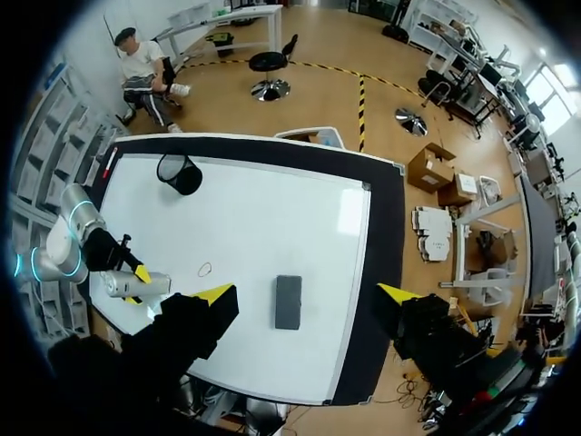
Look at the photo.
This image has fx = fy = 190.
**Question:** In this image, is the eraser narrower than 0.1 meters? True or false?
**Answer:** True

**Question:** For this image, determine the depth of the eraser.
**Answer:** 0.344 meters or so.

